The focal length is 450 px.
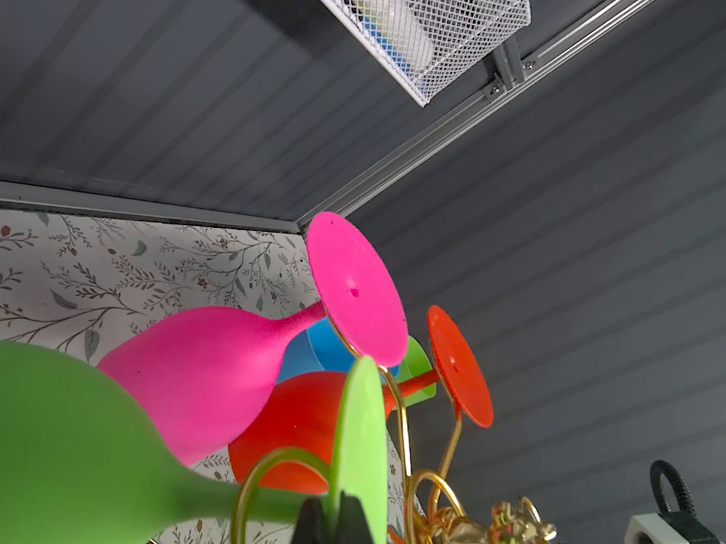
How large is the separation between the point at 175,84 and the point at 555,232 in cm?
60.4

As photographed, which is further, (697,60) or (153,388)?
(697,60)

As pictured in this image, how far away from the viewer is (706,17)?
680 millimetres

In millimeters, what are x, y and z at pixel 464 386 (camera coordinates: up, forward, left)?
(-65, 282, -60)

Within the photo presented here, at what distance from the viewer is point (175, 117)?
1.561ft

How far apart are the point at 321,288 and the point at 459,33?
25.3 centimetres

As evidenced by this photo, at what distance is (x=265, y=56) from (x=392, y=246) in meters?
0.47

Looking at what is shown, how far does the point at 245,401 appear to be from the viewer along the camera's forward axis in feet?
0.79

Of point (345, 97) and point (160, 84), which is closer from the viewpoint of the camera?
point (160, 84)

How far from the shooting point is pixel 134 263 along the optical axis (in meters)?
0.50

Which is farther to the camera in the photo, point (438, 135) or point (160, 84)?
point (438, 135)

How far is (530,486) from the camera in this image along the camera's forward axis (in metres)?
0.78

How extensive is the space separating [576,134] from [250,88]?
52.8 centimetres

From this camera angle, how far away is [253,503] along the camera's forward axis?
10.3 centimetres

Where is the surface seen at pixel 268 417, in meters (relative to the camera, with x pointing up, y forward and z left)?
(-0.092, 0.307, 0.065)

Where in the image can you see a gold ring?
(248, 532)

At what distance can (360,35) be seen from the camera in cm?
28.5

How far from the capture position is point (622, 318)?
727 mm
